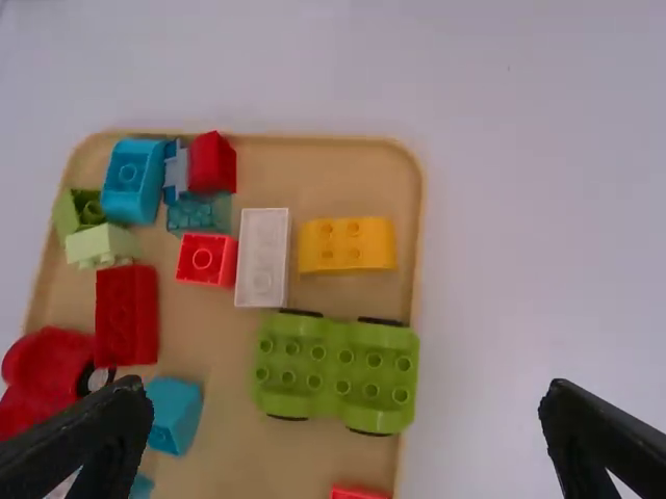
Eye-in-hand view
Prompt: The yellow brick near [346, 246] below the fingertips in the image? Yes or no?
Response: no

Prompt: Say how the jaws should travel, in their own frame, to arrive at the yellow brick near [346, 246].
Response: 0.2 centimetres to the right / 3.1 centimetres down / 15.1 centimetres forward

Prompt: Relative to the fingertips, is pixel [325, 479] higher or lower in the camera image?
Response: lower

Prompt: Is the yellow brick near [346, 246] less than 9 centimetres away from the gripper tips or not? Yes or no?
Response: no

